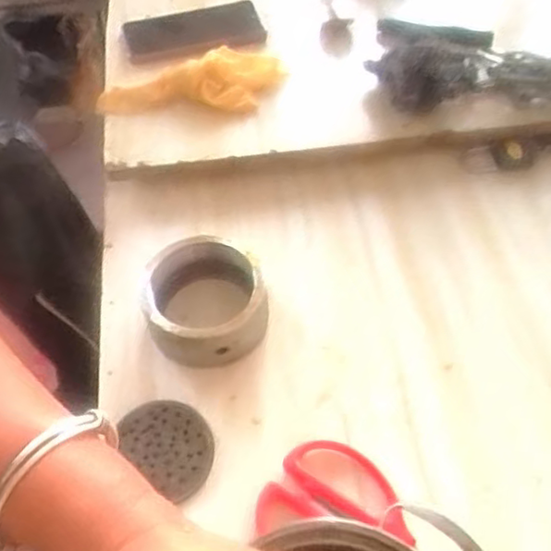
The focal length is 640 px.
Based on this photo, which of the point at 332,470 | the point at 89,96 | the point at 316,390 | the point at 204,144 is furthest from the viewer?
the point at 89,96

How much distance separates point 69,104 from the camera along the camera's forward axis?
5.214ft

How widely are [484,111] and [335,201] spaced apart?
0.187 m

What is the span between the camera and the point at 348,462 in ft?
1.538

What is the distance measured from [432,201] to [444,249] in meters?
0.062

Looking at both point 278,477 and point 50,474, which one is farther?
point 278,477

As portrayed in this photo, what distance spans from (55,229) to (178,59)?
0.799 feet

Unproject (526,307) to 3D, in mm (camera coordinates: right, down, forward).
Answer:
(213, 27, 555)

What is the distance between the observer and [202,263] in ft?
1.920

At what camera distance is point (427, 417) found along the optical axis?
0.512 metres

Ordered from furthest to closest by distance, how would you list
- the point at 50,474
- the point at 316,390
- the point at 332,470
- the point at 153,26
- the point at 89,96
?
the point at 89,96
the point at 153,26
the point at 316,390
the point at 332,470
the point at 50,474

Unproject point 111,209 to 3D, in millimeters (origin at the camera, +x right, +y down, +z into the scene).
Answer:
(-170, -68, 663)

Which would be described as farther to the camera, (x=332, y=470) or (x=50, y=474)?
(x=332, y=470)

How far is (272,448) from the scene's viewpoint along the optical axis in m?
0.493

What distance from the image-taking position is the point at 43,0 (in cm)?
121.9

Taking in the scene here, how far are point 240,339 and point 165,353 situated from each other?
2.59 inches

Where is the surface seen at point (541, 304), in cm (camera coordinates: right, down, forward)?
(22.6, 2.5, 55.6)

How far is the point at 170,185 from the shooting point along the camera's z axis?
67.3 cm

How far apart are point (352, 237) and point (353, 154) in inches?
3.77

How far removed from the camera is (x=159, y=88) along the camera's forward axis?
693 millimetres

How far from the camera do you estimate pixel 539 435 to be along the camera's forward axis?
1.634 feet

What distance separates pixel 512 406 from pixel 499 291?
0.103 m

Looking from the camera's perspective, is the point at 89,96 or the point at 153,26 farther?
the point at 89,96
